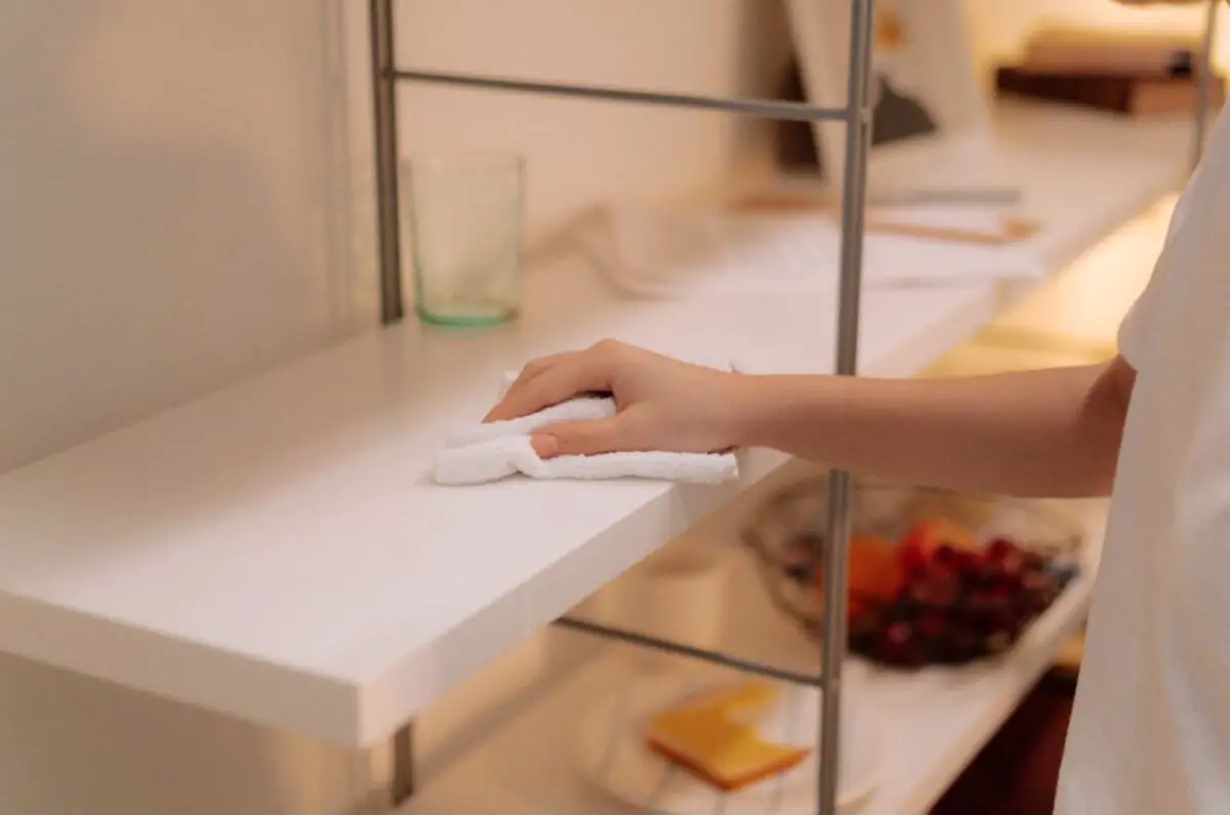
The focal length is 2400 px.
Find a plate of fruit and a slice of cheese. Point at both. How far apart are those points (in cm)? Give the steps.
Plate of fruit: at (920, 568), depth: about 186.5 cm
Slice of cheese: at (724, 737), depth: about 167.9 cm
Difference in the image plane: about 19.3 cm
Depth difference = 186.5 - 167.9 = 18.6 cm
Distance = sqrt(difference in the image plane^2 + depth difference^2) = sqrt(19.3^2 + 18.6^2) = 26.8 cm
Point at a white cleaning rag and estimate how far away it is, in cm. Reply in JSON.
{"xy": [521, 455], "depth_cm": 127.7}
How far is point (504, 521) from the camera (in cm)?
123.5
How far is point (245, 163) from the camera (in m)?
1.44
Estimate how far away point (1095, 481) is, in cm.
143.0
